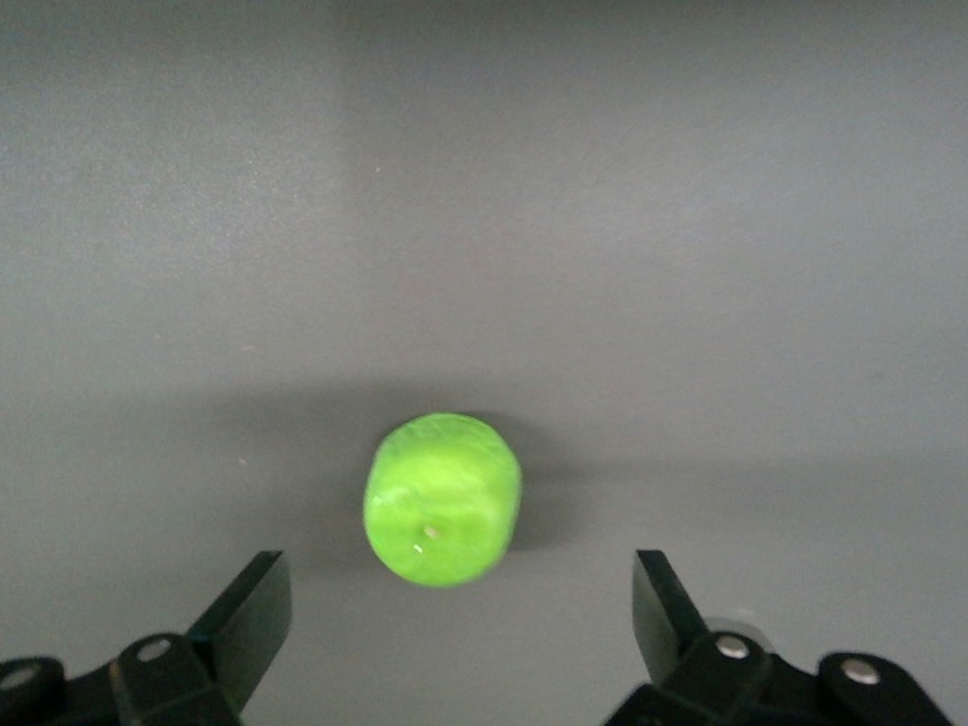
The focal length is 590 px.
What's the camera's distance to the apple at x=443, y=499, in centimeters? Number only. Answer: 23.0
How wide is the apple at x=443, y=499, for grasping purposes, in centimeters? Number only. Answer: 6.5
